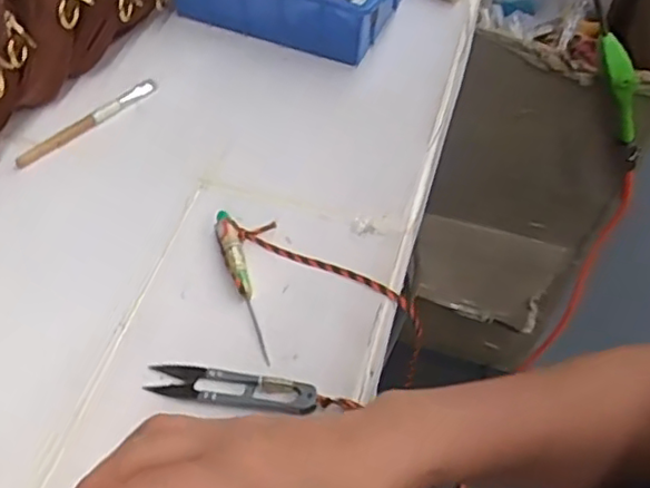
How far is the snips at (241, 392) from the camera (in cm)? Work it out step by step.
Edge pixels: (144, 386), (315, 410)
Real span ≈ 10.2 cm
Span in pixels = √((315 − 144)² + (410 − 386)²) = 173 px
Focal length ≈ 710 px
Distance from the camera = focal length × real span / span in pixels = 710 × 10.2 / 173 = 41.9 cm
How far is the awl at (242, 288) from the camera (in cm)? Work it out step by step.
Edge pixels: (227, 213), (265, 365)
Real span ≈ 10.2 cm
Span in pixels = √((265 − 227)² + (365 − 213)²) = 157 px
Distance from the camera = focal length × real span / span in pixels = 710 × 10.2 / 157 = 46.1 cm
